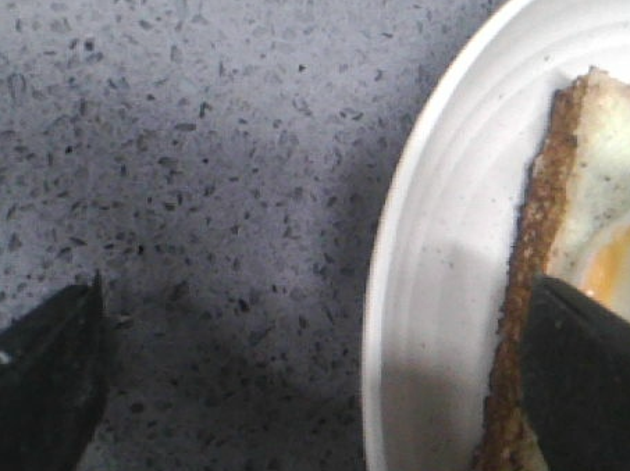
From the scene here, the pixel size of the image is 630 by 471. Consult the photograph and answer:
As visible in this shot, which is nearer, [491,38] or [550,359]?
[550,359]

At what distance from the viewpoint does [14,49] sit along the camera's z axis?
12.7 centimetres

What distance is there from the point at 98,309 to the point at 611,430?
71 mm

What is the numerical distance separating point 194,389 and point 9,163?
0.179 feet

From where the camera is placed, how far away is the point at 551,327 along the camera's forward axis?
0.324 ft

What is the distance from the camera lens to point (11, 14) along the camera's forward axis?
128 mm

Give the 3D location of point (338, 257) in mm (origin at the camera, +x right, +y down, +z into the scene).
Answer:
(5, 5, 146)

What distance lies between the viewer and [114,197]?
0.431ft

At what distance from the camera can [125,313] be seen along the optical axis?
0.130 metres

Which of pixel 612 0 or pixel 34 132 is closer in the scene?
pixel 34 132

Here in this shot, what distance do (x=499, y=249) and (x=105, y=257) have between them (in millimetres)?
85

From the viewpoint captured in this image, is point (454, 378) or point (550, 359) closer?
point (550, 359)

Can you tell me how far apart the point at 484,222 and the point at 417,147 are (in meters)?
0.040

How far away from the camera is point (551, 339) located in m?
0.099

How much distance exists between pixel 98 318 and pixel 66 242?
3.0cm

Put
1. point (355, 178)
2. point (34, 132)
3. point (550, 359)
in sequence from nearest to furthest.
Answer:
1. point (550, 359)
2. point (34, 132)
3. point (355, 178)

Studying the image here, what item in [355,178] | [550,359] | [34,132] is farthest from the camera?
[355,178]

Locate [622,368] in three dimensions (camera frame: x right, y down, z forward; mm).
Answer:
(36, 16, 83)

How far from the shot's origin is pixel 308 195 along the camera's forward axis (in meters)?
0.144

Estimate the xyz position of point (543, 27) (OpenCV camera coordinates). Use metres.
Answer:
(0.051, -0.047, 0.151)

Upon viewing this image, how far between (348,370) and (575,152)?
0.218ft

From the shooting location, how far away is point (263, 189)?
0.141m

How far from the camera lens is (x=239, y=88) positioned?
14.1 centimetres
